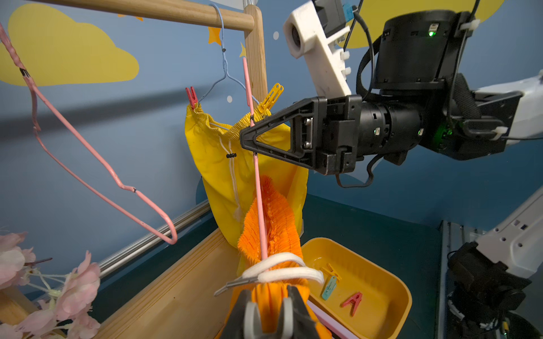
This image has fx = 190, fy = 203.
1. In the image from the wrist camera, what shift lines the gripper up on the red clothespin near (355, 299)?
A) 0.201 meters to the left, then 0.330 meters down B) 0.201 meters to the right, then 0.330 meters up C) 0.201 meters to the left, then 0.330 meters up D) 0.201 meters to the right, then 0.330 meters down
D)
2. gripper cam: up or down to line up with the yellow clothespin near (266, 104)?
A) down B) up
B)
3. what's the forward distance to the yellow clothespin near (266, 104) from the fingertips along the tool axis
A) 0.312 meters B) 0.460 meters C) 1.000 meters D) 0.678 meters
A)
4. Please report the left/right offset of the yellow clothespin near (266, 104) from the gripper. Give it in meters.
0.002 meters to the left
